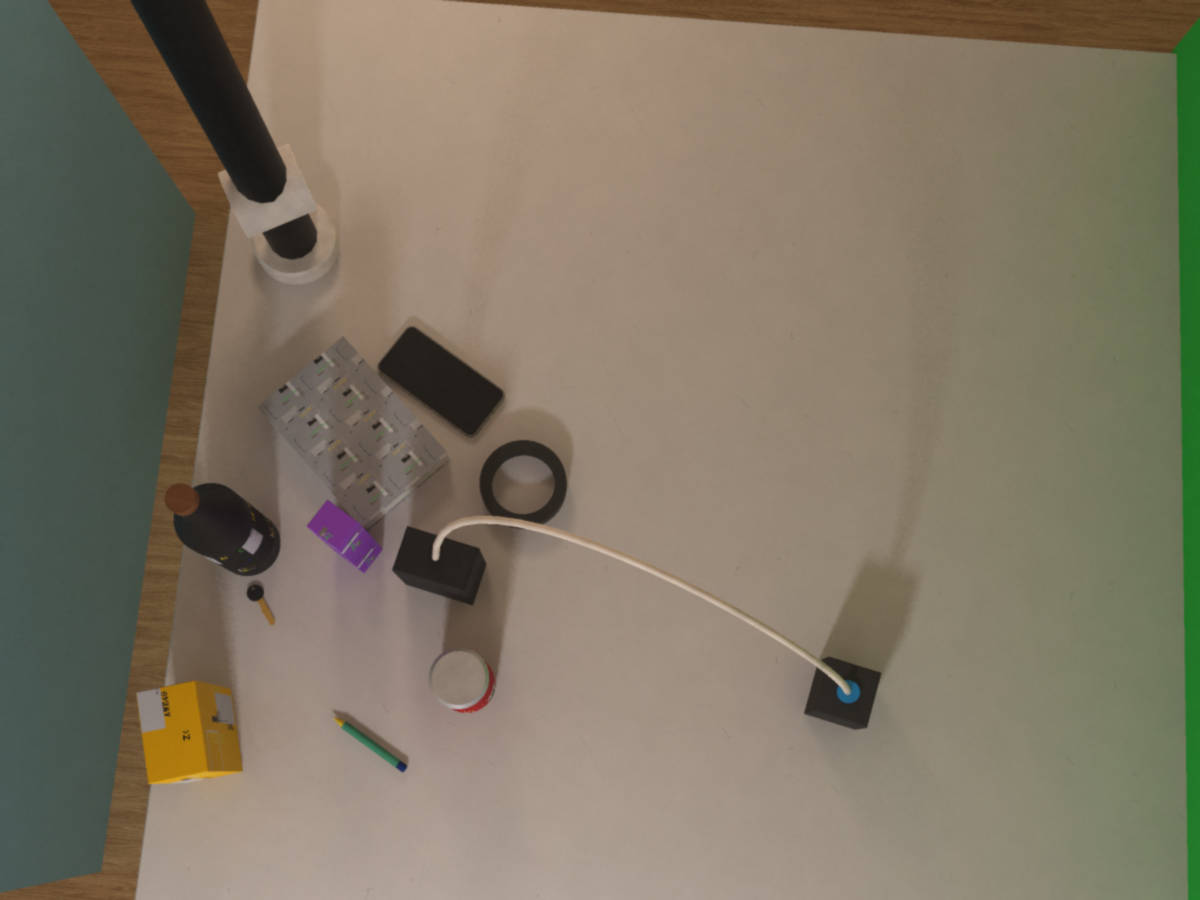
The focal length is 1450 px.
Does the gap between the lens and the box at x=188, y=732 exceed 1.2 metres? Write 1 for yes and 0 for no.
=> 1
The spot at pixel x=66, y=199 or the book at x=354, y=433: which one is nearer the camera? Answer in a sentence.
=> Looking at the spot at pixel x=66, y=199 and the book at x=354, y=433, what sits nearer the lens is the book at x=354, y=433.
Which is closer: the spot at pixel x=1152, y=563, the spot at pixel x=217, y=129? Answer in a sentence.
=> Checking the spot at pixel x=1152, y=563 against the spot at pixel x=217, y=129, the one with less depth is the spot at pixel x=217, y=129.
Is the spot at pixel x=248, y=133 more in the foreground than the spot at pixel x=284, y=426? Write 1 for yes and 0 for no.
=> 1
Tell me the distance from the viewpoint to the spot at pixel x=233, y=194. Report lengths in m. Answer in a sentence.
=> The camera sees the spot at pixel x=233, y=194 at a depth of 1.59 metres.
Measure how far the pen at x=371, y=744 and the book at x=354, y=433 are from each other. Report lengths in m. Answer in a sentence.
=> Going straight from the pen at x=371, y=744 to the book at x=354, y=433 covers 0.36 metres.
